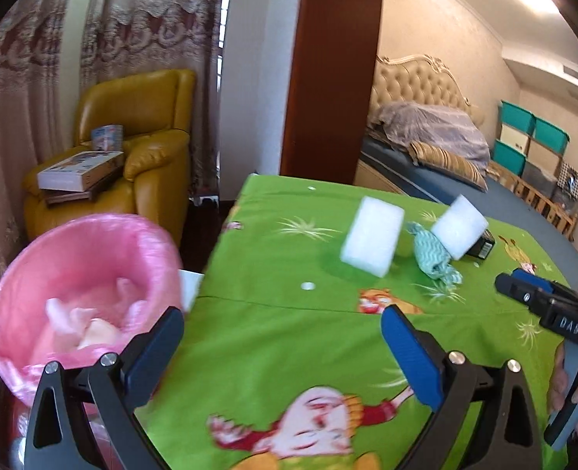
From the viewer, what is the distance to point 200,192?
173.8 cm

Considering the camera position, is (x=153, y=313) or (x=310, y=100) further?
(x=310, y=100)

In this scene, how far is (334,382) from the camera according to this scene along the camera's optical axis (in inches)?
5.81

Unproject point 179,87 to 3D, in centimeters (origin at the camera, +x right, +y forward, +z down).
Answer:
(-65.6, 113.3, -90.0)

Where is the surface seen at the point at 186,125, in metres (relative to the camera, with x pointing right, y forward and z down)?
(-0.623, 1.255, -0.675)

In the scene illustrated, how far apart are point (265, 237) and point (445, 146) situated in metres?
1.878

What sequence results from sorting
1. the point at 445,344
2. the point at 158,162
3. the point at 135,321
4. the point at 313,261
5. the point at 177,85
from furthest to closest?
1. the point at 177,85
2. the point at 158,162
3. the point at 313,261
4. the point at 445,344
5. the point at 135,321

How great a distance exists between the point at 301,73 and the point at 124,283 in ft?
2.269

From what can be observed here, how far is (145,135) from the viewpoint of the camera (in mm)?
1145

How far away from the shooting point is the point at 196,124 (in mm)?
1450

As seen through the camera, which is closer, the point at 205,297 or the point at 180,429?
the point at 180,429

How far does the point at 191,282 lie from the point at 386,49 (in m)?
2.312

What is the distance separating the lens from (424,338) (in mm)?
77

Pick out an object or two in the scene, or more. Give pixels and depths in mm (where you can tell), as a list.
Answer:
- pink-lined bin [82, 281]: 244 mm
- bed [431, 141]
- teal cloth [433, 258]: 239 mm
- black box [481, 248]: 287 mm
- yellow armchair [144, 149]: 786 mm
- green tablecloth [284, 355]: 164 mm

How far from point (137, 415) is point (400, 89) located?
2.385 m

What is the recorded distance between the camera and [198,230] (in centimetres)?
149.8

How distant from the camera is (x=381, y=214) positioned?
0.800ft

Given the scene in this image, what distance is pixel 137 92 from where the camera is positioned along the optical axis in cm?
101.6
